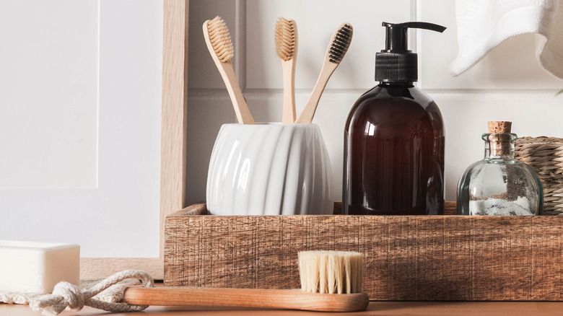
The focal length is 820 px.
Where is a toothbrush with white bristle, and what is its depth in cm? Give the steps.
Location: (225, 65)
Edges: (211, 19), (245, 123)
Apparent size = √((245 − 211)² + (123 − 19)²) = 109 px
Physical size ≈ 9.0 cm
Distance from the camera = focal length × physical size / apparent size = 820 × 9.0 / 109 = 67.7 cm
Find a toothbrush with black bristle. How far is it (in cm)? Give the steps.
Location: (327, 70)
Edges: (302, 123), (348, 23)
Apparent size = √((348 − 302)² + (123 − 23)²) = 110 px
Physical size ≈ 9.3 cm
Distance from the camera = focal length × physical size / apparent size = 820 × 9.3 / 110 = 69.3 cm
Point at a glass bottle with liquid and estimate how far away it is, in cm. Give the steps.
Location: (499, 180)
Edges: (497, 122), (501, 214)
Apparent size = √((501 − 497)² + (214 − 122)²) = 92 px
Physical size ≈ 6.9 cm
Distance from the camera = focal length × physical size / apparent size = 820 × 6.9 / 92 = 61.5 cm
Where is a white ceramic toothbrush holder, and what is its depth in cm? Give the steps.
Location: (270, 171)
Edges: (208, 171), (330, 169)
Apparent size = √((330 − 208)² + (171 − 169)²) = 122 px
Physical size ≈ 9.4 cm
Distance from the camera = focal length × physical size / apparent size = 820 × 9.4 / 122 = 63.2 cm
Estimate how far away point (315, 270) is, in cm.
53.4
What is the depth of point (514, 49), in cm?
72.3
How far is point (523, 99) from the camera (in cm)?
72.8
